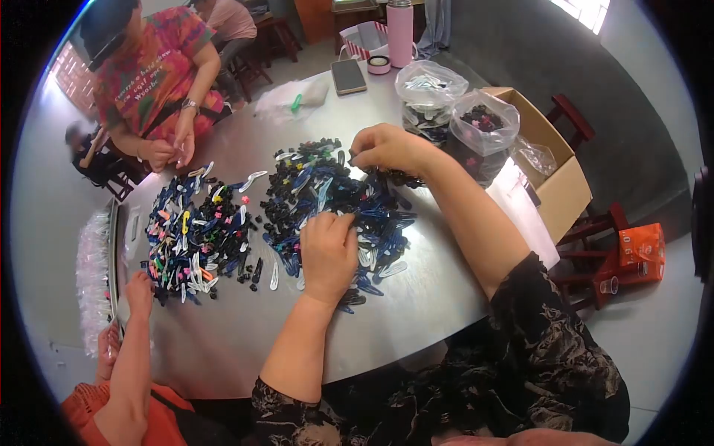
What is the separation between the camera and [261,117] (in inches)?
19.46

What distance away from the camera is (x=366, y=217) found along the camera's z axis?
37.5cm

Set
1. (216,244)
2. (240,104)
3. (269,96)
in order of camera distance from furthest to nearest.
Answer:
1. (240,104)
2. (269,96)
3. (216,244)

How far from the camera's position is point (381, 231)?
1.193ft

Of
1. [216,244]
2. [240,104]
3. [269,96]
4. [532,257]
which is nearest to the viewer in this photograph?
[532,257]

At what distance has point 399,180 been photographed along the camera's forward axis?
389mm

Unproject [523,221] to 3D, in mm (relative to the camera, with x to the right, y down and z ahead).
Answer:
(299, -8, 349)

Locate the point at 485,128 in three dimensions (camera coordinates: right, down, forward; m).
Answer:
(0.180, -0.142, 0.277)

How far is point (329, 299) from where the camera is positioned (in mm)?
294

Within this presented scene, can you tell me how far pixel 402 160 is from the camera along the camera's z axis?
0.950 feet

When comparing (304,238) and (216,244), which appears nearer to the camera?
(304,238)

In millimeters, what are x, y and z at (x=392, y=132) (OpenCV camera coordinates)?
(39, -124, 285)

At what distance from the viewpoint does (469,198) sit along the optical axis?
274 mm

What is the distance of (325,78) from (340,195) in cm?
37.4

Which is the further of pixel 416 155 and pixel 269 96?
pixel 269 96

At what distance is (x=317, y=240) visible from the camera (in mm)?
306

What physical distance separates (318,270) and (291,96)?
44.0cm

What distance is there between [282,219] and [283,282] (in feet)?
0.365

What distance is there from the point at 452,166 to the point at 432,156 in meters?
0.030

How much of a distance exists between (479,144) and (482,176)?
7.4cm

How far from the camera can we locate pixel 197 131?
1.652ft

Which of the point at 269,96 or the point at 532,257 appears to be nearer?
the point at 532,257

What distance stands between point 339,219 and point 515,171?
373 mm
